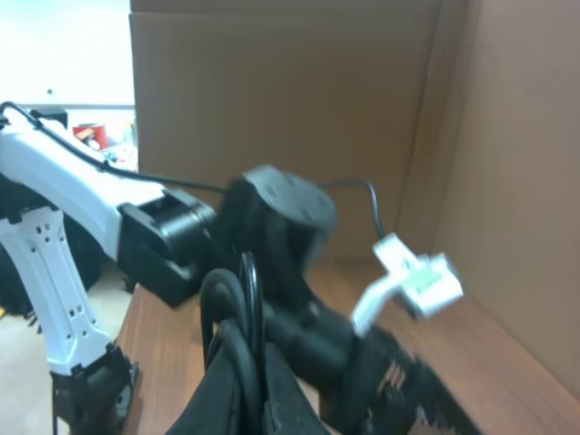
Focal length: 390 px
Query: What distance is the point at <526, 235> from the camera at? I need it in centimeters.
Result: roughly 80.5cm
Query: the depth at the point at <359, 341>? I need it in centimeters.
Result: roughly 25.2cm
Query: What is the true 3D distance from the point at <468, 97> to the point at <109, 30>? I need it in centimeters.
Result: roughly 197.3cm
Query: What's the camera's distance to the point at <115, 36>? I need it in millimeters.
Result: roughly 2099mm
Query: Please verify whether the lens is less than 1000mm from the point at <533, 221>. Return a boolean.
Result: true
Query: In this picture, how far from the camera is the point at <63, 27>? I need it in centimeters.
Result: roughly 203.7cm
